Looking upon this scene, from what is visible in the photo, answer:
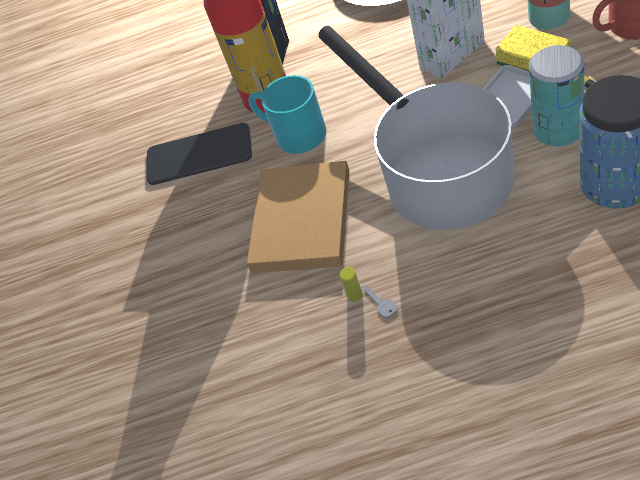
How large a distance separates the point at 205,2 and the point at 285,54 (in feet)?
0.743

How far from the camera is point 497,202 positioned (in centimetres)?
113.8

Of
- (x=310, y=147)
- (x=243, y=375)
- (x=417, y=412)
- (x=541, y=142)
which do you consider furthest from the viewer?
(x=310, y=147)

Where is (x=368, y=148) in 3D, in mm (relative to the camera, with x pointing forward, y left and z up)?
(1267, -68, 128)

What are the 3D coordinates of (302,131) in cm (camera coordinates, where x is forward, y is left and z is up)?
(126.1, 2.4, 15.0)

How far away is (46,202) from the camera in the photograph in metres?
1.351

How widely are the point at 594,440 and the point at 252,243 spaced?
486 mm

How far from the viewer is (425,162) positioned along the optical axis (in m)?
1.221

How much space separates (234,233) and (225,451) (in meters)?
0.318

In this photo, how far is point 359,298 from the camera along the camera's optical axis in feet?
3.640

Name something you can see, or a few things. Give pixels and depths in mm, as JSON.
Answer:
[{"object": "can", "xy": [556, 94], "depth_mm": 1113}, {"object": "box", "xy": [299, 218], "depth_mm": 1187}]

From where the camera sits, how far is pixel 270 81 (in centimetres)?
132.1

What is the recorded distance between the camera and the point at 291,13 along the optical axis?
149.6 cm

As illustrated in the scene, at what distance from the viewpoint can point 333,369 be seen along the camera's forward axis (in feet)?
3.481

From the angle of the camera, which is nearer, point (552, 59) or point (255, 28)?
point (552, 59)

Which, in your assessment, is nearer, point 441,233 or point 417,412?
point 417,412

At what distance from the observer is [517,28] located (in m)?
1.303

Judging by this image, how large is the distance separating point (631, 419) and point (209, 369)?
19.07 inches
